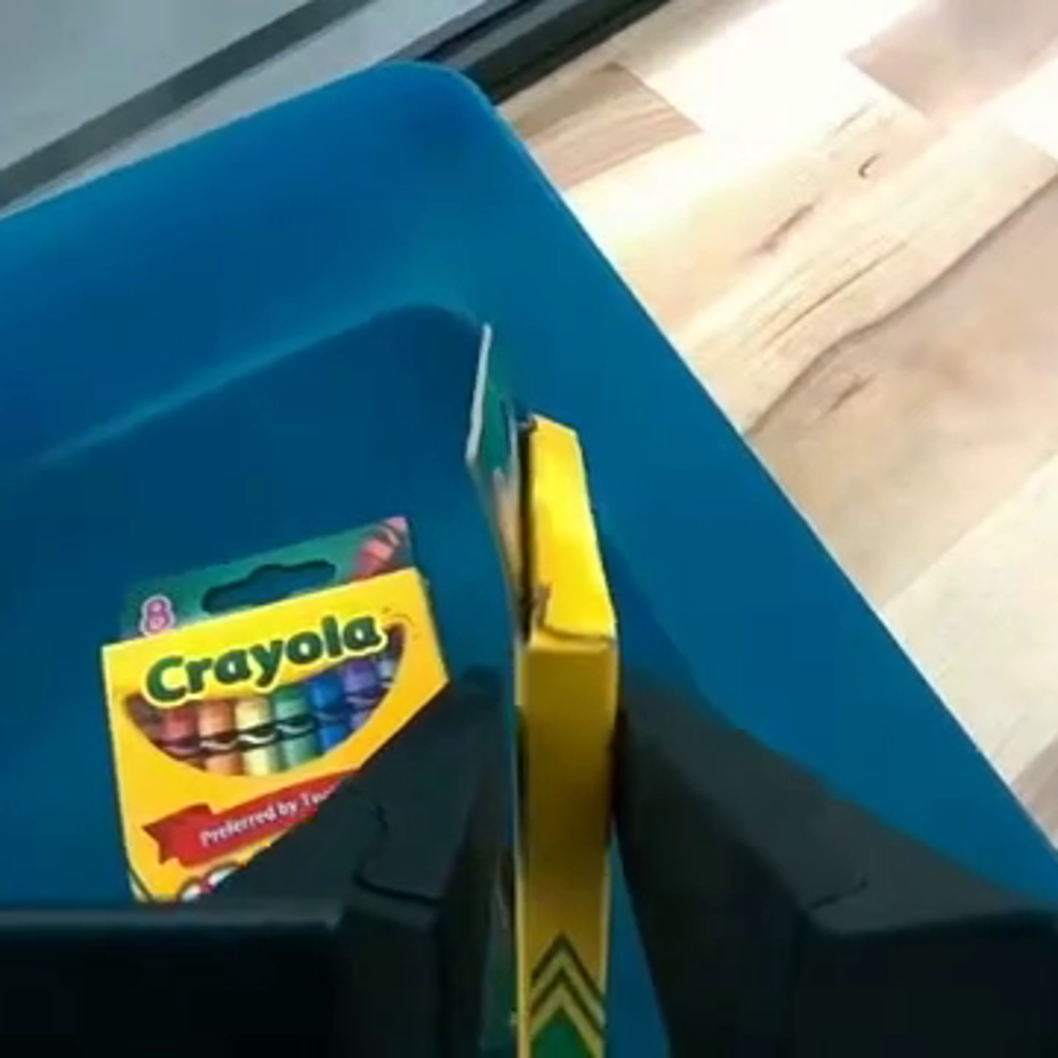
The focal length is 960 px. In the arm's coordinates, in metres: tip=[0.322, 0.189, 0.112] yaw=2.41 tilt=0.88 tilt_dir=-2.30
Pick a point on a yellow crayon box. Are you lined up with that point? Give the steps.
Yellow crayon box: pixel (565, 709)
Where the gripper would land if it went straight down: (554, 703)
Gap right in the image ~ 0.000 m
Gap up in the image ~ -0.007 m
Image right, in the arm's axes = (cos(yaw), sin(yaw)) = (cos(2.41), sin(2.41)) = (-0.744, 0.668)
Image up, in the arm's axes = (-sin(yaw), cos(yaw)) = (-0.668, -0.744)
Move = gap right * image right + gap up * image up = 0.000 * (-0.744, 0.668) + (-0.007) * (-0.668, -0.744) = (0.005, 0.005) m
Target = tip + move = (0.322, 0.189) + (0.005, 0.005) = (0.327, 0.194) m
Distance to move = sqrt(0.005**2 + 0.005**2) = 0.007 m
Lined up (within 0.02 m)? 0.007 < 0.02, so yes
